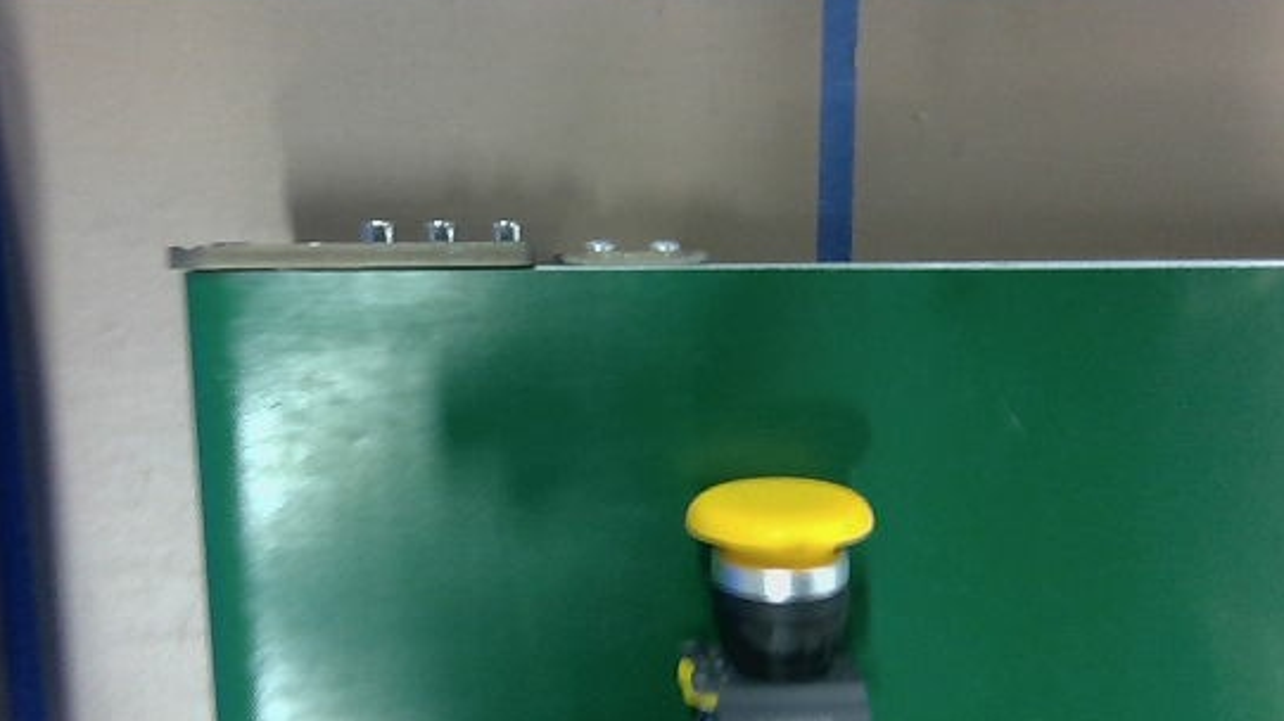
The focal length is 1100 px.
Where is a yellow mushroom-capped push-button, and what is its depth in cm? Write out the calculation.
Position in the image: (765, 520)
Opposite edges: (687, 522), (874, 522)
Apparent span = 874 - 687 = 187 px
True span ≈ 4.4 cm
Depth = focal length · true span / apparent span = 1100 · 4.4 / 187 = 25.9 cm
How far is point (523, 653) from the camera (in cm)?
27.4
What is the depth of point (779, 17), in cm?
33.1
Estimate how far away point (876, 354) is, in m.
0.271
